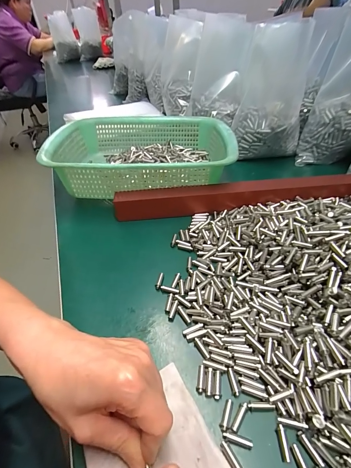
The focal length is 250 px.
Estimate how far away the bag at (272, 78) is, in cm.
46.5
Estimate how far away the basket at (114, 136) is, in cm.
43.6
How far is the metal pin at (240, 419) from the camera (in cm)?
19.0
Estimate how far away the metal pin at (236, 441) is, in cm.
18.1
